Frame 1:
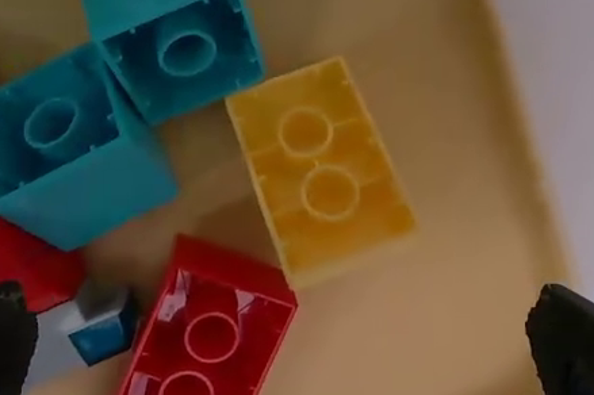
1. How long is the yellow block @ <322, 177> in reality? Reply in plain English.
around 0.048 m
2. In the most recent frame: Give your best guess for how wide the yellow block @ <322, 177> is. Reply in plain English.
About 0.032 m across.
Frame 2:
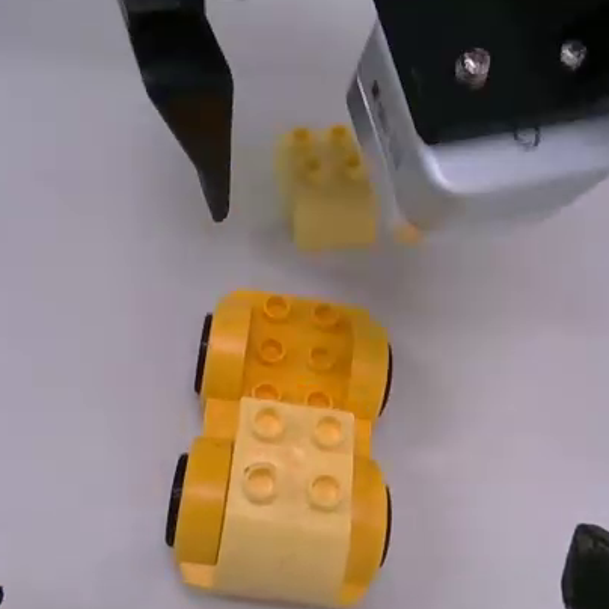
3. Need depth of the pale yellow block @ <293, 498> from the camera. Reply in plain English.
Maybe 0.150 m.
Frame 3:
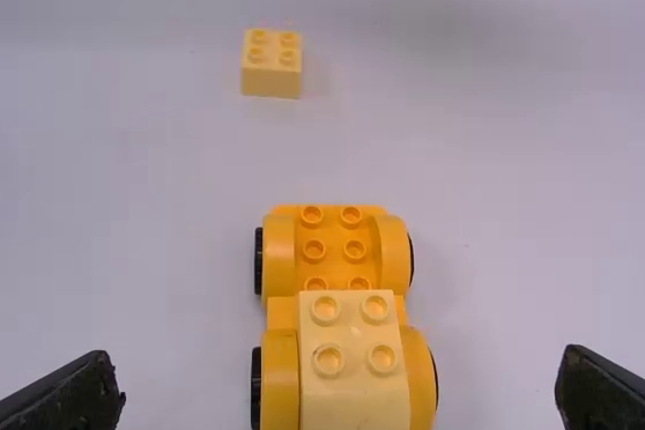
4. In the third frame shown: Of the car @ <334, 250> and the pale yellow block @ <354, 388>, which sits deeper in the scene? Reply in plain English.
The car.
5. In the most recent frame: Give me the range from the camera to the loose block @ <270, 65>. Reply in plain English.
The depth is 0.242 m.
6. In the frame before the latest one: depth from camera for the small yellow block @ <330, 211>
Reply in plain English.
I'd say 0.228 m.
